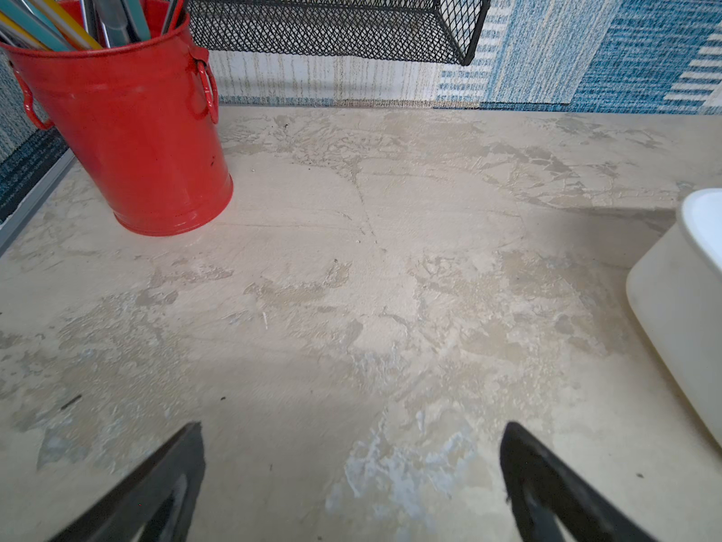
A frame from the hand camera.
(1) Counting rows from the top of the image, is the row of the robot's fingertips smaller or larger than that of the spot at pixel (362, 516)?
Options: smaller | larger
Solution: smaller
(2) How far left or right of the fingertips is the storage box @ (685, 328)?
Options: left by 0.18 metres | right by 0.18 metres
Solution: right by 0.18 metres
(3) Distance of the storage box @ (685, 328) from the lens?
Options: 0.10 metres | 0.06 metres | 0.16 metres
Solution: 0.16 metres
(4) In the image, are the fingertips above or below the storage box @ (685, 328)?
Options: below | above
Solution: below
